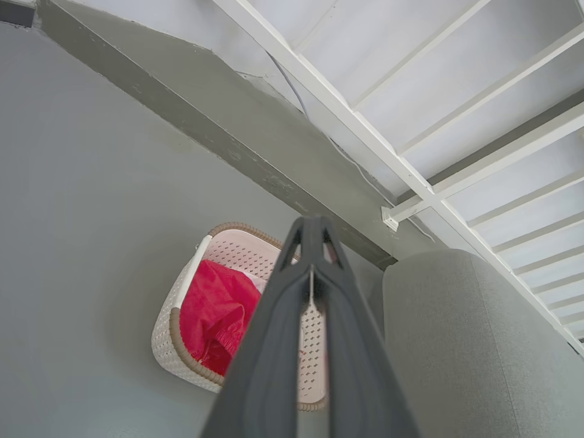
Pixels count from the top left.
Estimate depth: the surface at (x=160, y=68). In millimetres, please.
629 millimetres or so.
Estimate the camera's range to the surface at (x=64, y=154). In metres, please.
Looks like 0.493 metres.
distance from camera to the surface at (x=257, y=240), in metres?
That's 0.517 metres.
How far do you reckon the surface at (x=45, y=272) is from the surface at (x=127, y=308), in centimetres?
11.8 centimetres or so.
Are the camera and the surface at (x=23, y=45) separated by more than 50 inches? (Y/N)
N.
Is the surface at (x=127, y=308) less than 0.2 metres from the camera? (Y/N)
N.
